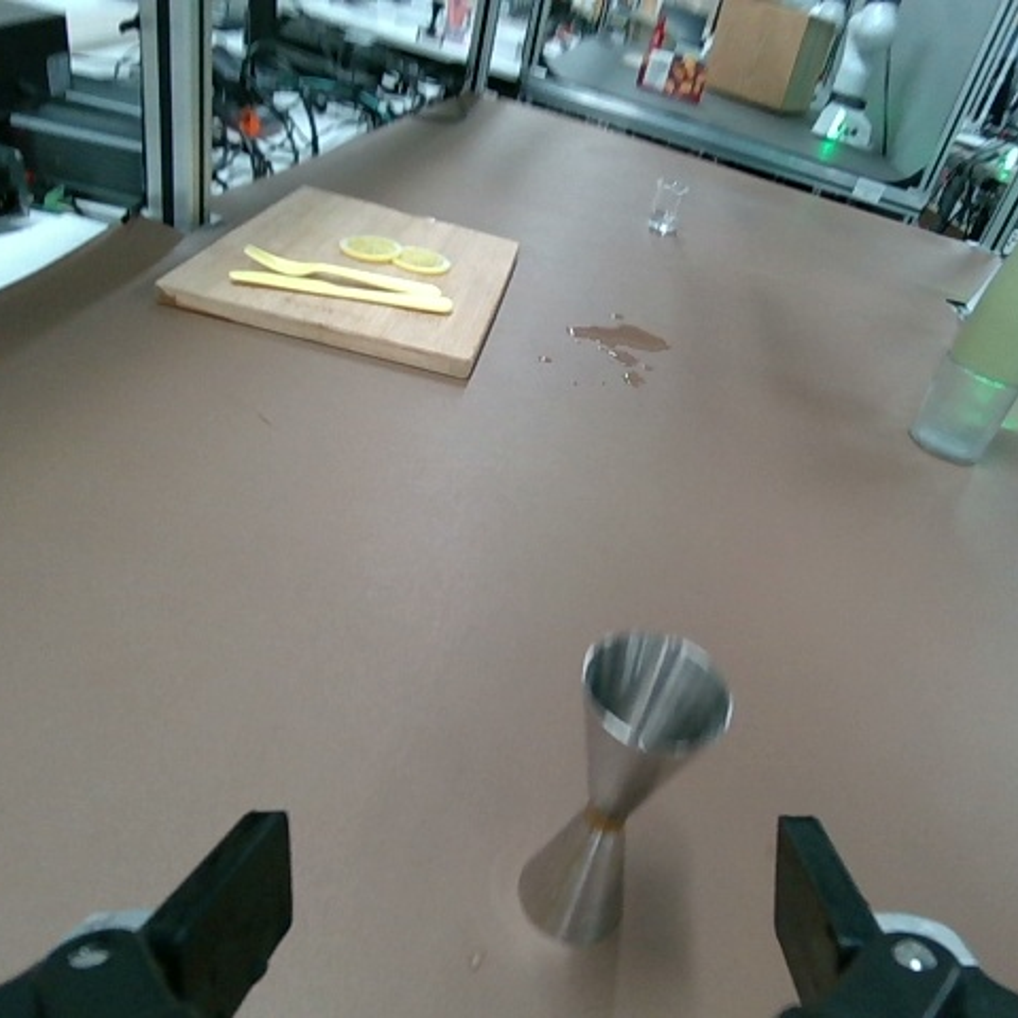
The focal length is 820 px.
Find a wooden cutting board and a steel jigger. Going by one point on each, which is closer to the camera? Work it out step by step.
Wooden cutting board: pixel (306, 227), depth ≈ 77.1 cm
Steel jigger: pixel (658, 700), depth ≈ 27.2 cm
Compare the depths: 27.2 < 77.1
Answer: steel jigger
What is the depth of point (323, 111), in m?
1.27
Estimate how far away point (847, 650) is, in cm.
48.7
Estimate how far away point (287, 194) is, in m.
0.88
